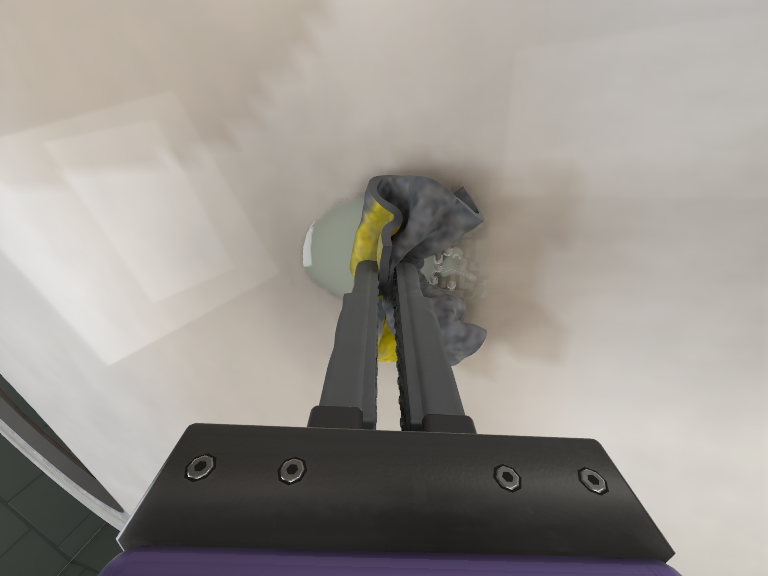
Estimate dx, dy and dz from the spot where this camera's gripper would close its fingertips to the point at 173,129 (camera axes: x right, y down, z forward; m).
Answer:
(-0.118, -0.082, 0.006)

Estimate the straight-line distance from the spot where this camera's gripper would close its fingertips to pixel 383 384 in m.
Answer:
0.10

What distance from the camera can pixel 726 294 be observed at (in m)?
0.14

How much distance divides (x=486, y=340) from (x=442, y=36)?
15.1 centimetres

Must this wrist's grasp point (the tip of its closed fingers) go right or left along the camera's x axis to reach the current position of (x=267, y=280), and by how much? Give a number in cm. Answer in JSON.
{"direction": "left", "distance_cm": 7.9}

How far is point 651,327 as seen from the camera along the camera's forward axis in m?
0.16

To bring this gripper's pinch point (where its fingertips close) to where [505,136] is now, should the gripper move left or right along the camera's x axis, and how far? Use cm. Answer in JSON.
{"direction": "right", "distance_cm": 5.2}

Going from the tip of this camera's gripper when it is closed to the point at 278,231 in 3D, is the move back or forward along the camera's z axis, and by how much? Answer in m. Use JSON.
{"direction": "forward", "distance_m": 0.020}

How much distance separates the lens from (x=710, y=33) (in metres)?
0.11

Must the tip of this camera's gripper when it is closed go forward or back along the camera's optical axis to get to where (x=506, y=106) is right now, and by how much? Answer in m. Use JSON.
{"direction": "back", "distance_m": 0.038}

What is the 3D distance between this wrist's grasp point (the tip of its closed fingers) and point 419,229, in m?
0.04

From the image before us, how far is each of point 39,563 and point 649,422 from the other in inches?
114.95

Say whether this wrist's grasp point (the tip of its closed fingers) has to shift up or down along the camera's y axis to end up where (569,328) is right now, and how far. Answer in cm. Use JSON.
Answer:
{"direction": "down", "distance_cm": 2.9}

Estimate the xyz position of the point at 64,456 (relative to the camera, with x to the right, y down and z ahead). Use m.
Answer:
(-0.678, 0.358, 0.663)

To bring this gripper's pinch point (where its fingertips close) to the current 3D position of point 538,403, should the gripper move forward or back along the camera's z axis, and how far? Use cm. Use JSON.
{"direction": "forward", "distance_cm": 3.1}

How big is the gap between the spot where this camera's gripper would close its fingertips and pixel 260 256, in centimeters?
8.8

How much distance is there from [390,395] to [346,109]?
0.18 m

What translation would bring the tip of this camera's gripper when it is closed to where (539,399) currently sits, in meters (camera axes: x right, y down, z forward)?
(0.097, 0.077, 0.029)

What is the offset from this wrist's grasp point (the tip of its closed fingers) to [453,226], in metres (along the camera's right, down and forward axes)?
(0.032, -0.023, -0.020)

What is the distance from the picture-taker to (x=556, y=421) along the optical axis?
202 millimetres
